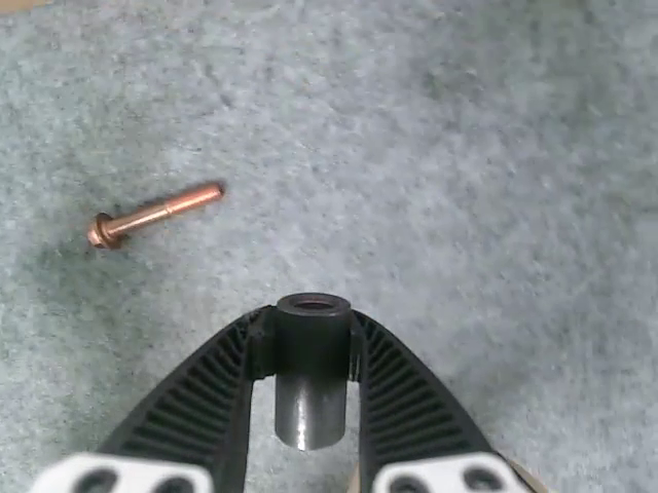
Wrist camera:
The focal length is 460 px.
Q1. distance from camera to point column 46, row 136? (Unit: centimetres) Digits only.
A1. 25

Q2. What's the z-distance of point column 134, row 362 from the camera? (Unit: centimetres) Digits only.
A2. 28

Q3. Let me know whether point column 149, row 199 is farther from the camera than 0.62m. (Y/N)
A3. N.

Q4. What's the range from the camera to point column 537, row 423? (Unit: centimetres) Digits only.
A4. 26

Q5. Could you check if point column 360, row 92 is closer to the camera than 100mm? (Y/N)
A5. N.

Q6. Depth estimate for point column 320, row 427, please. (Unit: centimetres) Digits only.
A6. 12

